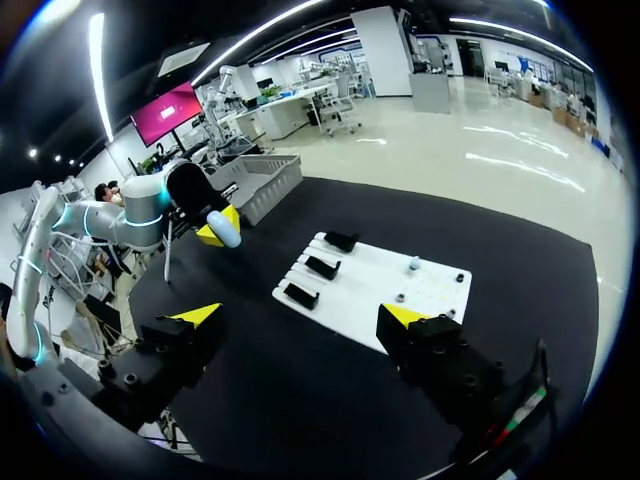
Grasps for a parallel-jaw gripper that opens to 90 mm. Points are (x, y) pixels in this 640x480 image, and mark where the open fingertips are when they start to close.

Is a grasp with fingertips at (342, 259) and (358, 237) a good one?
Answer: Yes

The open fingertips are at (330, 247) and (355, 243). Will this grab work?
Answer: No

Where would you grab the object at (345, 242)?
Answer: [[322, 243], [365, 248]]

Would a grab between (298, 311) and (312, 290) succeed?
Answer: Yes

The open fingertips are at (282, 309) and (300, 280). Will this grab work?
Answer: Yes

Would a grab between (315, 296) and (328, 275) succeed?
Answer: No

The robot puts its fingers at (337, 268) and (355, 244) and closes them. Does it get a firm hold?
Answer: No

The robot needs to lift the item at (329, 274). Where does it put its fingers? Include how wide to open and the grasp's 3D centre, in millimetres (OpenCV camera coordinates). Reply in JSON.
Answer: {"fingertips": [[318, 281], [330, 262]], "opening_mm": 41, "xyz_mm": [28, 63, 345]}

